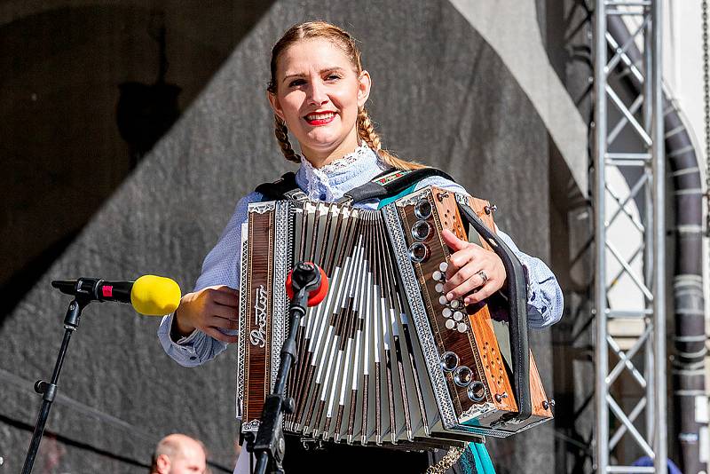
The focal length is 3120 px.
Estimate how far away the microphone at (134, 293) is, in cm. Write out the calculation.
Opposite edges: (52, 286), (180, 286)
Actual size across the view ≈ 20.0 cm
Size in the image = 180 − 52 = 128 px
Depth = focal length × actual size ÷ size in the image = 3120 × 20.0 ÷ 128 = 487.5 cm
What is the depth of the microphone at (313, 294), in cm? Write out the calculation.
Opposite edges: (308, 262), (308, 307)
Actual size across the view ≈ 6.8 cm
Size in the image = 307 − 262 = 45 px
Depth = focal length × actual size ÷ size in the image = 3120 × 6.8 ÷ 45 = 471.5 cm
